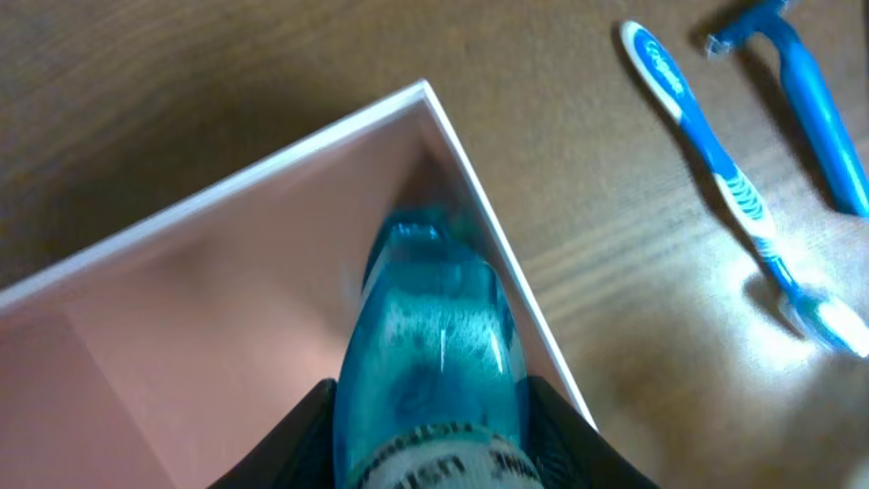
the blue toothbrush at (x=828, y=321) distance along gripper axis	10 cm
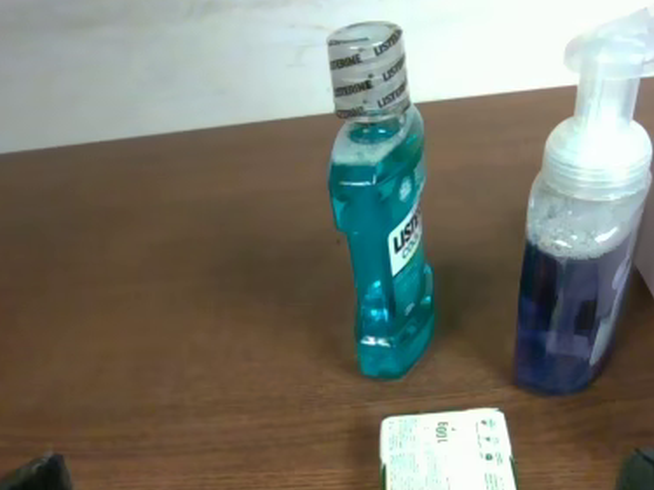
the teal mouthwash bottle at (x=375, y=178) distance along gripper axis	16 cm
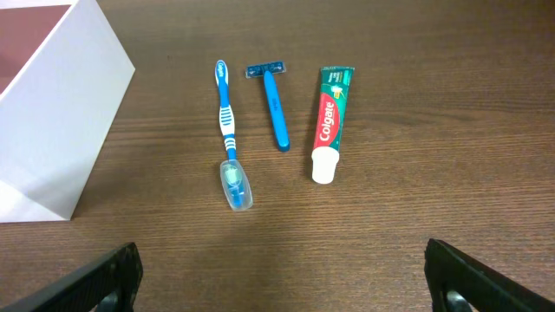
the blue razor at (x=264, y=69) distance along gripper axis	24 cm
